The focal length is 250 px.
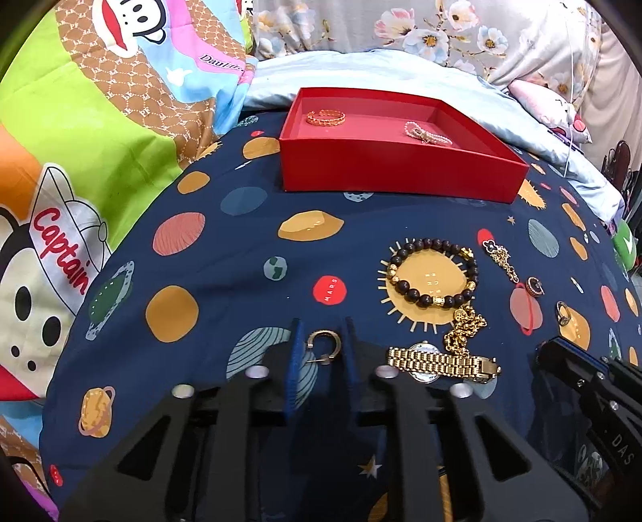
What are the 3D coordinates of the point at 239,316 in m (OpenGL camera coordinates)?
(-0.045, -0.031, -0.130)

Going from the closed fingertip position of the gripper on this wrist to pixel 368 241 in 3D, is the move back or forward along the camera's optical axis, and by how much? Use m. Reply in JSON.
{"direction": "forward", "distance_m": 0.035}

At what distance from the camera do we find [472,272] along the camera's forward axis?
0.148 meters

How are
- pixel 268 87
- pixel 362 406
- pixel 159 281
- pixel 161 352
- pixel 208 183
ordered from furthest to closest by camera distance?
pixel 268 87, pixel 208 183, pixel 159 281, pixel 161 352, pixel 362 406

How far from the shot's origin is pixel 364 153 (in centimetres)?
17.3

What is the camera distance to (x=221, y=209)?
19.2 centimetres

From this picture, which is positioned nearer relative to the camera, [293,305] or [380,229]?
[293,305]

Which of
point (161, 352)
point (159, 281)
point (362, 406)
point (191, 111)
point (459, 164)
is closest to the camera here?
point (362, 406)

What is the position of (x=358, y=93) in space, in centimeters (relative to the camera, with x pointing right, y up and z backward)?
(5.9, 26.4, -32.3)

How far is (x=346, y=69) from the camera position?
1.854 feet

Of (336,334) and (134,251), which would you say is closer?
(336,334)

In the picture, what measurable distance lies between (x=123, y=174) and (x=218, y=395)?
0.754 feet

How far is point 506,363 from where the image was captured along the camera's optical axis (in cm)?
10.8

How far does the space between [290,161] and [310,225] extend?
54 mm

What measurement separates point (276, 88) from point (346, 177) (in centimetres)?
31.3

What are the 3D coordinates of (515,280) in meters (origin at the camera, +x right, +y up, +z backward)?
(0.148, -0.015, -0.145)

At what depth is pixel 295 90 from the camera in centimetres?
35.0

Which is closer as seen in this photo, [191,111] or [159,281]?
[159,281]

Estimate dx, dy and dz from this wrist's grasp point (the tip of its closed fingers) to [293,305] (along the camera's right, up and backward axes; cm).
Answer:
(-1.5, 1.0, -0.5)

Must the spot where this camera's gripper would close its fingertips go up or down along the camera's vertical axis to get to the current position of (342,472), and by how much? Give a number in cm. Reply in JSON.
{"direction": "down", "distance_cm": 5.8}

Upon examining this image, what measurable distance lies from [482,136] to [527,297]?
0.216 m

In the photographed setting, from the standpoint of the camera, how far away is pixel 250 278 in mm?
143

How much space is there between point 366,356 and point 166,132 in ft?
1.027

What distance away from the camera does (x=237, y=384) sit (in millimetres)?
70

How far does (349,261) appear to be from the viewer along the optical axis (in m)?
0.156

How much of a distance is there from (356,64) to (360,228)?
0.874 m

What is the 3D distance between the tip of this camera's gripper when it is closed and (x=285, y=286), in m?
0.031
